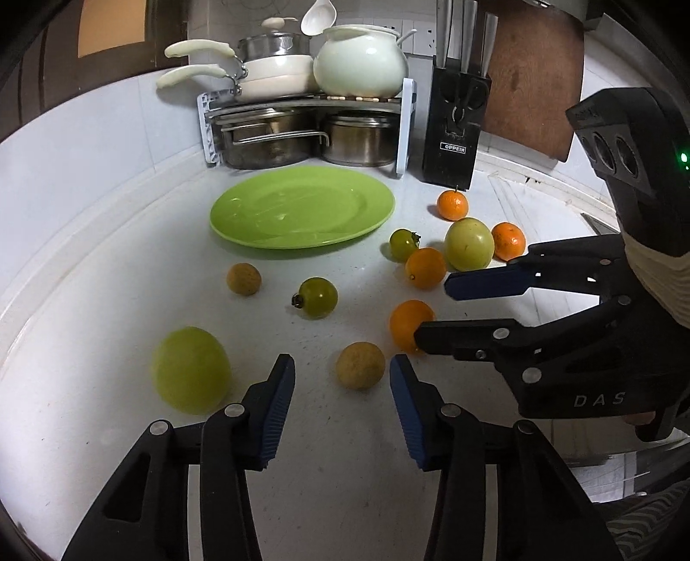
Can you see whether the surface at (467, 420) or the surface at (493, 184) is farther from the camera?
surface at (493, 184)
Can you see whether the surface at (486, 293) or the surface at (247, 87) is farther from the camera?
surface at (247, 87)
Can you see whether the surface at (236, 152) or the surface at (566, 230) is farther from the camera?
surface at (236, 152)
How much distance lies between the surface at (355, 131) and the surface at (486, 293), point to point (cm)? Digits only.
37.5
